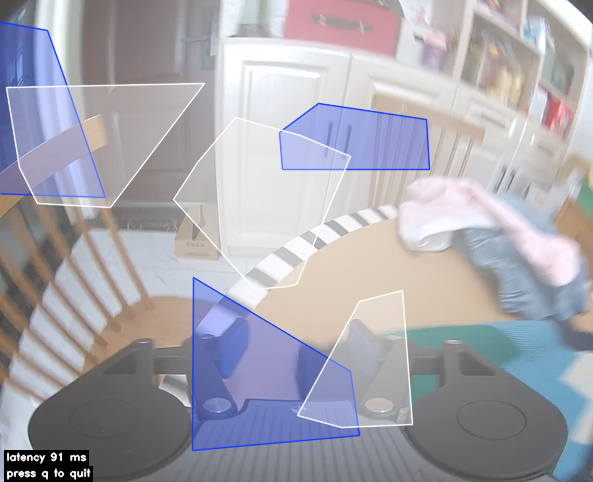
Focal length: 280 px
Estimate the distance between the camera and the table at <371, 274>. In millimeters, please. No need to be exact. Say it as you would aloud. two hundred seventy-five millimetres
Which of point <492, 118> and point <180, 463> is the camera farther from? point <492, 118>
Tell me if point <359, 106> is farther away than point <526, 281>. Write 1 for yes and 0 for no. 1
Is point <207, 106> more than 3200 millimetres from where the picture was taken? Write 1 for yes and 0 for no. 0
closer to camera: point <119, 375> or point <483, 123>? point <119, 375>
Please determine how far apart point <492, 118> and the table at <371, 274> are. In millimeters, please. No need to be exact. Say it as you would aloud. one thousand one hundred seventy-four millimetres
